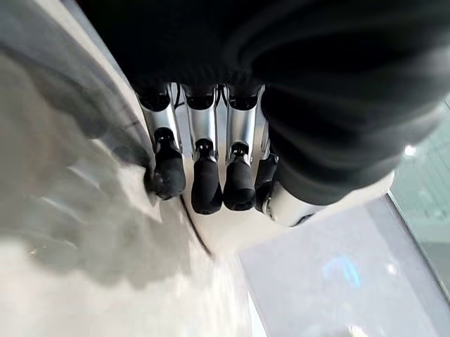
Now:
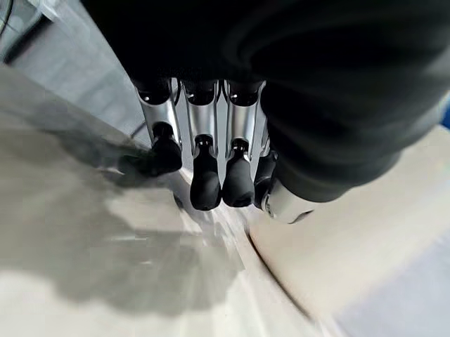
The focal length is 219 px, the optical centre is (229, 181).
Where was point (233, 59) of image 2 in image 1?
on the gripper
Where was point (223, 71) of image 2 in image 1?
on the gripper
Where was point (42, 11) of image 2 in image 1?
out of view
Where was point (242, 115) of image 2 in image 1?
moved
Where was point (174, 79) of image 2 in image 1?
on the gripper
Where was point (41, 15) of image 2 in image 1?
out of view
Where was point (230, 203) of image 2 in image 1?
on the gripper
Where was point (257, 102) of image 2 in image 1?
on the gripper
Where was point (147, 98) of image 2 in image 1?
on the gripper
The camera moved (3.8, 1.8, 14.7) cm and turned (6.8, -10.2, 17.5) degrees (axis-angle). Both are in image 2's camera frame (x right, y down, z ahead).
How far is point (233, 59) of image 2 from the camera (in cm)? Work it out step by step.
In image 1: it moves with the camera, so can't triangulate
Depth by eye: about 6.4 cm
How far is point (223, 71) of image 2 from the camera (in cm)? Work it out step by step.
In image 1: it moves with the camera, so can't triangulate
Depth by eye: about 7.1 cm
